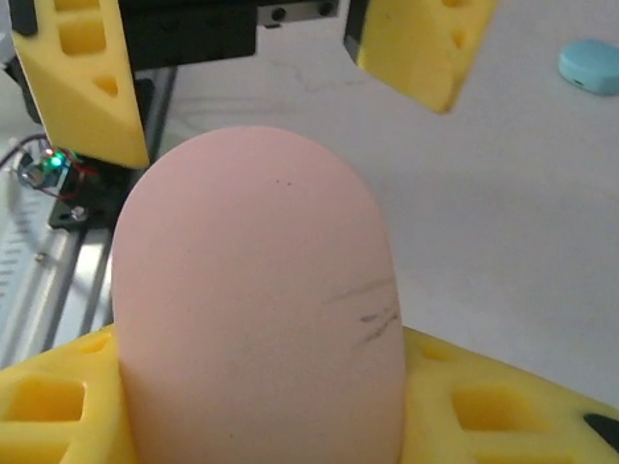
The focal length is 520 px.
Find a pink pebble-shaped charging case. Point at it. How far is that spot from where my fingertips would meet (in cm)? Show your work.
Where the fingertips would meet: at (270, 354), depth ≈ 9.4 cm
Pink pebble-shaped charging case: at (261, 340), depth ≈ 6.5 cm
Forward = object depth − fingertip depth = 6.5 − 9.4 = -2.9 cm
Right of the fingertips ≈ -0.2 cm
Down from the fingertips ≈ -1.2 cm
Straight-line distance = √(forward² + right² + down²) = √((-2.9)² + (-0.2)² + (-1.2)²) = 3.1 cm
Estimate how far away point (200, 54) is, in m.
0.193
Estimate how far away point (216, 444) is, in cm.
6.4
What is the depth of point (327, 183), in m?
0.070
